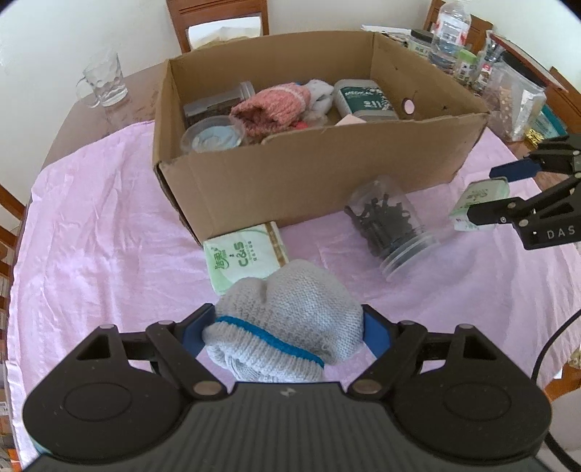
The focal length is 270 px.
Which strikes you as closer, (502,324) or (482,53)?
(502,324)

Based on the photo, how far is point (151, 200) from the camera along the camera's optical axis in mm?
264

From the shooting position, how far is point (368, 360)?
18.6 centimetres

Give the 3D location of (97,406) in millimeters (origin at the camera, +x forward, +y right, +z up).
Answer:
(43, -45, -38)

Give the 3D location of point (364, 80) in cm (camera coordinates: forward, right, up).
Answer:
(30.3, 10.1, 22.0)

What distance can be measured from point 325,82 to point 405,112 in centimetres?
11.4

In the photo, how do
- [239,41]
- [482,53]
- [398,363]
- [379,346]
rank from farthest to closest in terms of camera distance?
[482,53]
[239,41]
[379,346]
[398,363]

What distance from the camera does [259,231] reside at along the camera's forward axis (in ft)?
0.72

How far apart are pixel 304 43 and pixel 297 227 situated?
24.6 centimetres

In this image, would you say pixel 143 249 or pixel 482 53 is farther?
pixel 482 53

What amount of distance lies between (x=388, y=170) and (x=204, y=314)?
0.587 ft

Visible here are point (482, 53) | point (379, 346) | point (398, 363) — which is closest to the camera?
point (398, 363)

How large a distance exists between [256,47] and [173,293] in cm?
29.4

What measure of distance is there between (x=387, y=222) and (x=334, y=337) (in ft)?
0.35

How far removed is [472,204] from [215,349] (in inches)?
8.24

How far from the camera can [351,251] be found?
0.758 feet

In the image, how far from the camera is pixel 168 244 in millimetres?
237

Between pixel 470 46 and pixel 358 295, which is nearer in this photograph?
pixel 358 295

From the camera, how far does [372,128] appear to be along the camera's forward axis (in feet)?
0.53

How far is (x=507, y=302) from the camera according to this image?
0.20 metres

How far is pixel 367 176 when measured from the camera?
0.21 m

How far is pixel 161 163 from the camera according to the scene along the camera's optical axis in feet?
0.47

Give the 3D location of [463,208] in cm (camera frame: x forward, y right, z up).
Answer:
(19.1, 14.7, 3.1)
